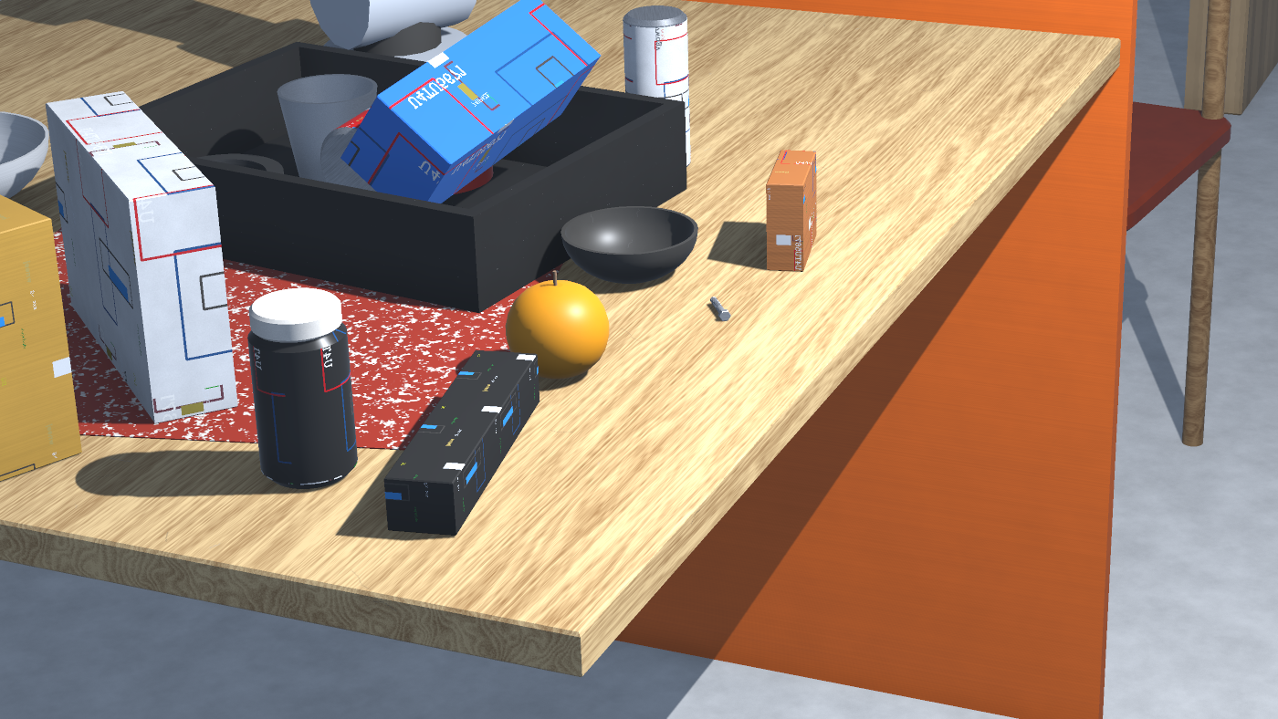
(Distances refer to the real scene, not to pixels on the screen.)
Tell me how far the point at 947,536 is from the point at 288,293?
1291 mm

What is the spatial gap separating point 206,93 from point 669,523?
785 millimetres

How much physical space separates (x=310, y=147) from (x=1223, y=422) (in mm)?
1762

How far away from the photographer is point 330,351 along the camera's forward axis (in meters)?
1.559

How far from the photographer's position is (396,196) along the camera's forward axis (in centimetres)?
186.3

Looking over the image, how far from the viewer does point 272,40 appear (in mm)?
2524

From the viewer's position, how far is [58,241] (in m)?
2.014

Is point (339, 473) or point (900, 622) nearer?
point (339, 473)

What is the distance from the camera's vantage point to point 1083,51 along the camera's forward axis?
2403mm

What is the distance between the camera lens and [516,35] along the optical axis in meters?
1.990

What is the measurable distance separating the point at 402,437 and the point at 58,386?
0.222m

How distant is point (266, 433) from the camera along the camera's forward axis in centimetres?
158.0

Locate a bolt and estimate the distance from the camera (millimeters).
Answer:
(720, 309), 1826 millimeters

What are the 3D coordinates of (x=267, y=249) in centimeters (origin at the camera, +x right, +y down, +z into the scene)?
(-28.4, -8.4, 193.7)

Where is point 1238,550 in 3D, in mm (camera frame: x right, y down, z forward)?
(739, 236, 3120)

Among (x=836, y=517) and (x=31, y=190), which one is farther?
(x=836, y=517)

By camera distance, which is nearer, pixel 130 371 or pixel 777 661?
pixel 130 371

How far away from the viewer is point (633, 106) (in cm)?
206.4
